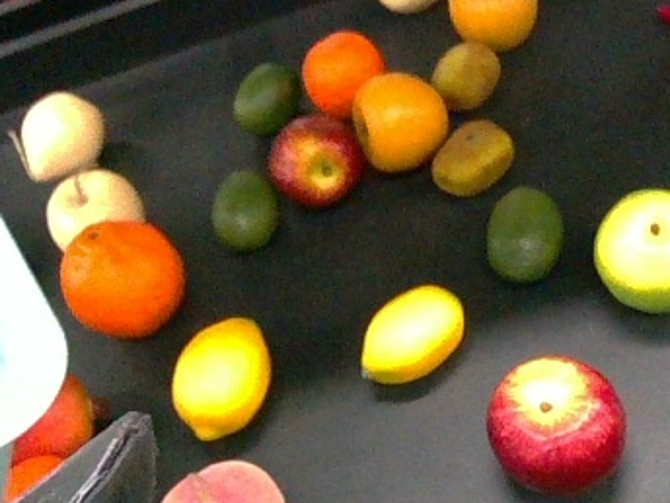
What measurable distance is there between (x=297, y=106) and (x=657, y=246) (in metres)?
0.435

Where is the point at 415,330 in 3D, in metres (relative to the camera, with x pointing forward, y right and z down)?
(0.554, 0.058, 0.057)

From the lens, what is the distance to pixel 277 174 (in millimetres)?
707

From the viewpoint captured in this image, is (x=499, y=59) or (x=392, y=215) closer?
(x=392, y=215)

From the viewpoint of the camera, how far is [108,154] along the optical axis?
89.5 centimetres

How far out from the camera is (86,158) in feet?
2.837

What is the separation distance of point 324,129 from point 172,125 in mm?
269

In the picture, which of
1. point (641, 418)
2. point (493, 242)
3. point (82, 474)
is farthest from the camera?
point (493, 242)

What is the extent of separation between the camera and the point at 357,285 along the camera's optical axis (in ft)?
2.122

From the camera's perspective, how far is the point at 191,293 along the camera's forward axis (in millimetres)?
700

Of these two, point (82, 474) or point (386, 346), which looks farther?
point (386, 346)

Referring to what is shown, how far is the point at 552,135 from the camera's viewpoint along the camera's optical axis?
2.305ft

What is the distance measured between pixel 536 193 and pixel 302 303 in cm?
21.1

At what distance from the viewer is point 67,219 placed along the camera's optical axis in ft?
2.378

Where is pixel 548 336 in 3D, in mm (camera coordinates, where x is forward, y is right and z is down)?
(559, 157, 62)

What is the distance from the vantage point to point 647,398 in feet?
1.654

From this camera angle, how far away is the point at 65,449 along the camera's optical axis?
22.51 inches

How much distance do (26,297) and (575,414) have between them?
306mm

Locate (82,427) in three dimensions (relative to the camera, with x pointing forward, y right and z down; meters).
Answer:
(0.591, -0.187, 0.132)

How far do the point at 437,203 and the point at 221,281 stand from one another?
8.01 inches

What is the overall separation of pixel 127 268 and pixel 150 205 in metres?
0.179

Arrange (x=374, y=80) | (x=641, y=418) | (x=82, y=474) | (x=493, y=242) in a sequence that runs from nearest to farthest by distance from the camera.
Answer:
(x=82, y=474) → (x=641, y=418) → (x=493, y=242) → (x=374, y=80)
